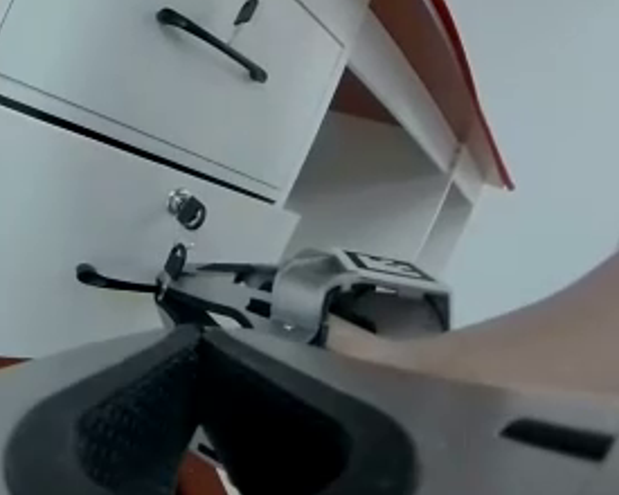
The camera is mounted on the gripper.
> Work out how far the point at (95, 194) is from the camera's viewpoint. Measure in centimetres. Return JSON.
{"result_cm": 21.8}
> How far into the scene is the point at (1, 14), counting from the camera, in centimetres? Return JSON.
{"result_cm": 11.1}
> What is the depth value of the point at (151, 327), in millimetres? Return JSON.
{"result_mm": 327}
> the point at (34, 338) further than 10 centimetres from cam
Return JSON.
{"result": true}
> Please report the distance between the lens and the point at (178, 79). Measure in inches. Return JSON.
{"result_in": 8.8}
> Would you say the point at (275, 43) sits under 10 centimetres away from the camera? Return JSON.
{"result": false}
